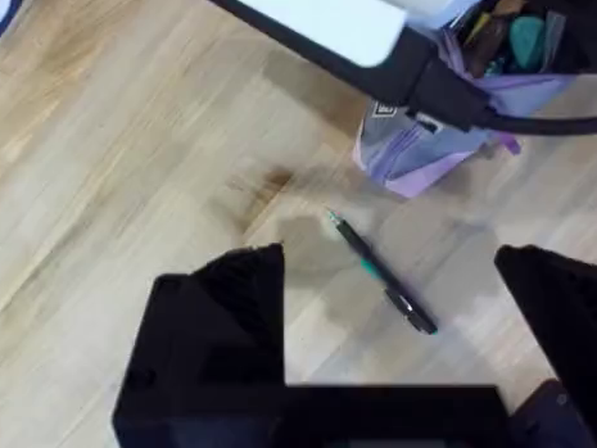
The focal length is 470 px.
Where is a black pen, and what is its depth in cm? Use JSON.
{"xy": [401, 299], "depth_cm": 41.7}
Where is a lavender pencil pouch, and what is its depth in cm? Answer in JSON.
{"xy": [407, 153], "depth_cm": 35.5}
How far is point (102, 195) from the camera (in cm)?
46.6
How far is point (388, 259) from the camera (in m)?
0.428
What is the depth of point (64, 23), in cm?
47.0
